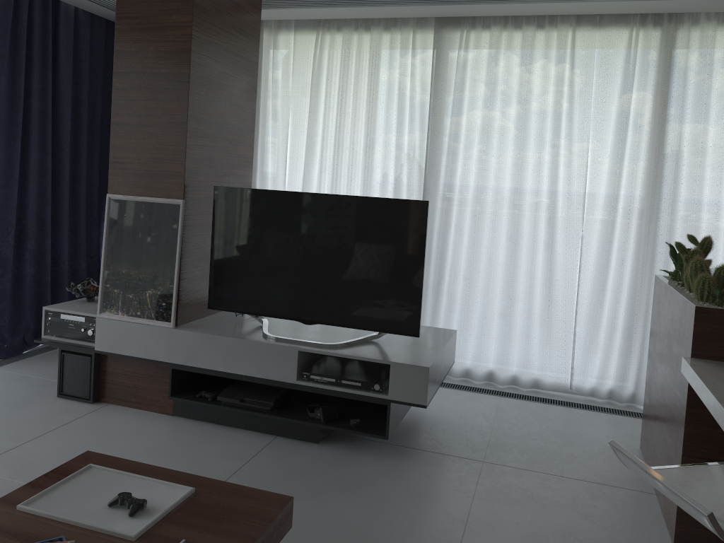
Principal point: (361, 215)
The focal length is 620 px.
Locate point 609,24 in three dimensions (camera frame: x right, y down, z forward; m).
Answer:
(1.63, -1.26, 4.12)

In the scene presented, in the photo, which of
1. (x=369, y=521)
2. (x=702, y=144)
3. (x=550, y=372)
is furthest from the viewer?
(x=550, y=372)

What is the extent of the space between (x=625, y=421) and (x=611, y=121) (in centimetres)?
193

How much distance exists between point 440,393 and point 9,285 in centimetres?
306

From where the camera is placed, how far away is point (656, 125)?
4.03 metres

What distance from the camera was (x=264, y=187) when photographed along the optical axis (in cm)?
491

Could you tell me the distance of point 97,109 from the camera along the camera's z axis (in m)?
5.06

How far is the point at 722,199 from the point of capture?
396 centimetres

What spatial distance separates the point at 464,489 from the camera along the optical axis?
284 centimetres

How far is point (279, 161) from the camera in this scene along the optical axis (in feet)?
16.1

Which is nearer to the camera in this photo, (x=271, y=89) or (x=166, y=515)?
(x=166, y=515)

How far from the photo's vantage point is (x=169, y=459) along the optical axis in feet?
9.67

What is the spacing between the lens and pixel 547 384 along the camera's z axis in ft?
14.1

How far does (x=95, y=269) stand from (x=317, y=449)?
9.62ft

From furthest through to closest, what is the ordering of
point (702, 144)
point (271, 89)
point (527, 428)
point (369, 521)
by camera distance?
1. point (271, 89)
2. point (702, 144)
3. point (527, 428)
4. point (369, 521)

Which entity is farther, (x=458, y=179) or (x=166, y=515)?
(x=458, y=179)

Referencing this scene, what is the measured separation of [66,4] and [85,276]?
2.09 metres

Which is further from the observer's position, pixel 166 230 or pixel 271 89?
pixel 271 89

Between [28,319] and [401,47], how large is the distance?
337 cm

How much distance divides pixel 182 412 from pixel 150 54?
1987mm

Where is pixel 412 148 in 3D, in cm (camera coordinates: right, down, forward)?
(37, -49, 455)

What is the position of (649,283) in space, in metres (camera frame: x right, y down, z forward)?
(1.89, 0.45, 4.10)

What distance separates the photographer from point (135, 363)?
11.6ft
